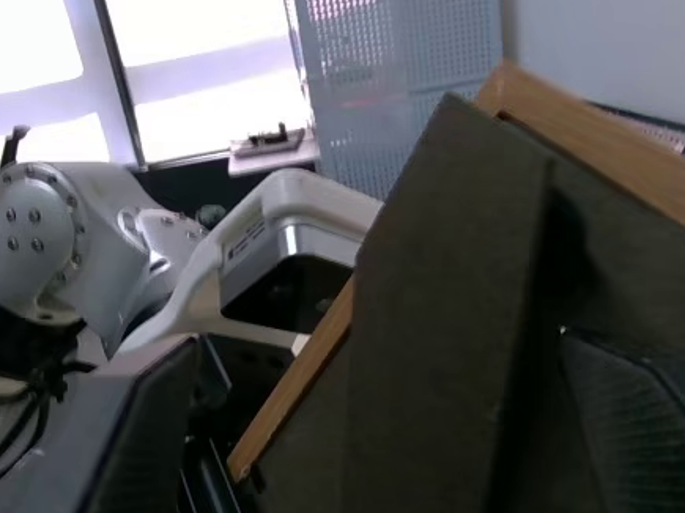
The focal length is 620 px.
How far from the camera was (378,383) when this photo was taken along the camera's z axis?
0.123 m

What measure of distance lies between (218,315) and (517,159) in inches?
4.28

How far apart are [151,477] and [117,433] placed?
11 mm

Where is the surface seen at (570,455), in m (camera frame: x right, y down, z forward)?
(0.036, 0.032, 0.098)

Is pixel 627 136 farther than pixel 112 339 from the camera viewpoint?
No

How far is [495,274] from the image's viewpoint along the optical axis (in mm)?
103

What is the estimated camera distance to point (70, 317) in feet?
0.924

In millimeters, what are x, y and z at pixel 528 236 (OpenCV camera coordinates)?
(29, -3, 100)

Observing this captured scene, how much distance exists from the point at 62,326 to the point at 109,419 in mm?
241

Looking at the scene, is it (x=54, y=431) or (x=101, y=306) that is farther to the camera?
(x=101, y=306)

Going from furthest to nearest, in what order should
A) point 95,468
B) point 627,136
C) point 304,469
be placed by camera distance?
point 304,469
point 627,136
point 95,468

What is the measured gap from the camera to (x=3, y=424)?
1.027ft

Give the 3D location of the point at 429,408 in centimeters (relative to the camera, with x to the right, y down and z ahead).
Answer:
(1.6, 2.8, 11.2)

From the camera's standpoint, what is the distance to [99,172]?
255 millimetres

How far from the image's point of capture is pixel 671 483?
72 mm

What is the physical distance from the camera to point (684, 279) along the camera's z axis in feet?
0.300

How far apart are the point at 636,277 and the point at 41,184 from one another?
0.221m

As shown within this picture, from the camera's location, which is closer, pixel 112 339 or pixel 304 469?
pixel 304 469

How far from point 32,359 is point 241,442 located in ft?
0.585

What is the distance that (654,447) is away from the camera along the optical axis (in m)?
0.075

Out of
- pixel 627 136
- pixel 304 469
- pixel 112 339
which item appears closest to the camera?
pixel 627 136

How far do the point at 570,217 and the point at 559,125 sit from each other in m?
0.017

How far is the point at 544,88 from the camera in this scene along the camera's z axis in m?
0.114
